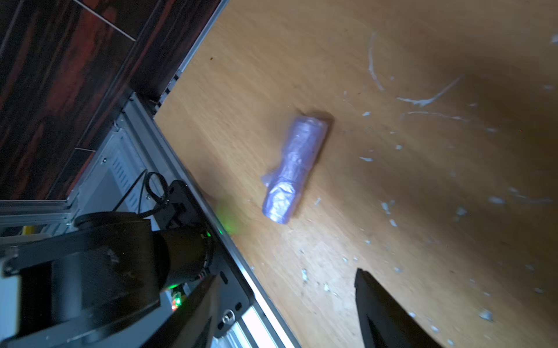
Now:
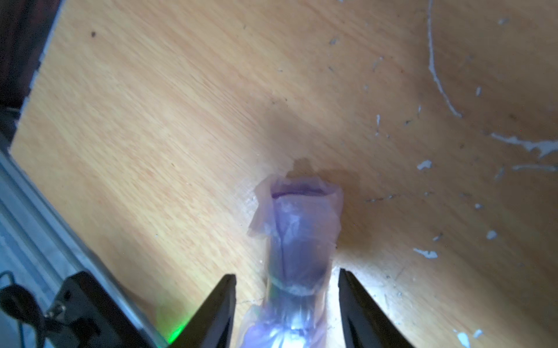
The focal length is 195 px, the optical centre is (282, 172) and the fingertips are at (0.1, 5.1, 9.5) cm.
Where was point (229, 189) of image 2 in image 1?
[269, 131]
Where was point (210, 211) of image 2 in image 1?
[257, 143]
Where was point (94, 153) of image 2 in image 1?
[200, 116]
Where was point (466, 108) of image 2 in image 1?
[386, 86]
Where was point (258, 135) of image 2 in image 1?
[285, 102]
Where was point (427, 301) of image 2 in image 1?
[366, 186]
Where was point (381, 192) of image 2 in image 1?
[345, 128]
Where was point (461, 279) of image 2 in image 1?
[383, 172]
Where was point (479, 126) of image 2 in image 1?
[392, 94]
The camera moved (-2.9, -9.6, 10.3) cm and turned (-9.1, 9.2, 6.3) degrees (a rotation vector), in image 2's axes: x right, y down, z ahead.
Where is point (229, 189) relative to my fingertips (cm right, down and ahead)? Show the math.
Match in image 1: (269, 131)
Lens distortion: small, but non-square pixels can throw off triangulation
Depth by eye ≈ 13.5 cm
Right of the camera = (x − centre x) × depth / focal length = (229 − 282) × 13.5 / 195 = -3.7 cm
Down from the camera = (y − centre y) × depth / focal length = (189 − 172) × 13.5 / 195 = 1.2 cm
From the fingertips = (right, down, depth) − fingertips = (-3.7, 1.2, 13.5) − (0.1, 5.1, 9.5) = (-3.8, -3.9, 4.0) cm
Between the fingers? no
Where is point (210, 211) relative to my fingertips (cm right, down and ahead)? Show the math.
Match in image 1: (257, 143)
Lens distortion: small
Corrected for the turn = (257, 143) rotated by (9.1, -9.2, -6.3) degrees = (218, 114)
Shift in y = 114 − 211 = -97 px
Pixels from centre = 114 − 172 = -58 px
Depth = (focal length × move down − pixels from centre × move ahead) / shift = (195 × (-9.6) − (-58) × 10.3) / (-97) = (-1872 − (-597.4)) / (-97) = -1274.6 / (-97) = 13.1 cm
Right of the camera ≈ -4.8 cm
Down from the camera ≈ 2.4 cm
From the fingertips = (right, down, depth) − fingertips = (-4.8, 2.4, 13.1) − (0.1, 5.1, 9.5) = (-4.9, -2.7, 3.6) cm
Between the fingers? no
